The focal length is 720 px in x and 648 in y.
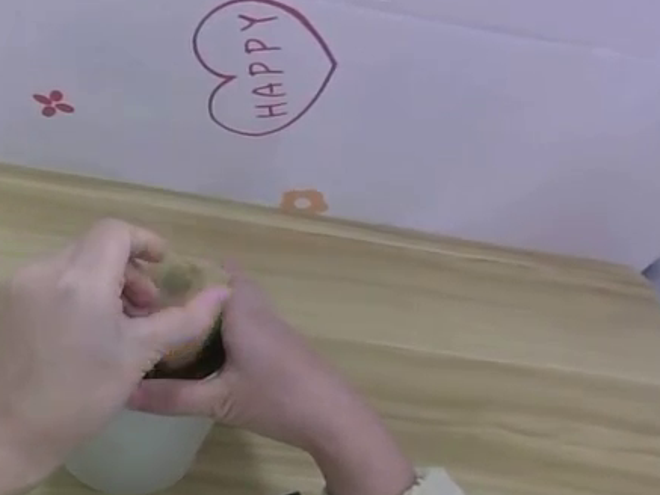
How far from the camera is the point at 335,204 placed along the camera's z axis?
707mm

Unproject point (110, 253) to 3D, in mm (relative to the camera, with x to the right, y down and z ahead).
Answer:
(-82, 2, 264)

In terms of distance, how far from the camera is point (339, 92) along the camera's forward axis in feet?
1.96

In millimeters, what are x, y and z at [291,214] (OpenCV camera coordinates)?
(-38, -35, 710)

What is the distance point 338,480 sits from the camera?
33.3 cm

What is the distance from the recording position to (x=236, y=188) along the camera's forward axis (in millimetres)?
686

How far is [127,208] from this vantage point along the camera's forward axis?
638mm

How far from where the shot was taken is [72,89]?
0.56m

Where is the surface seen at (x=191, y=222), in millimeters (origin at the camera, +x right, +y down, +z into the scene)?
(-126, -26, 657)

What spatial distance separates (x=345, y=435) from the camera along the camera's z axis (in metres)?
0.33

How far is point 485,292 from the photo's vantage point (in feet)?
2.34

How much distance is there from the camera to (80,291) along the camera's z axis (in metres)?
0.25
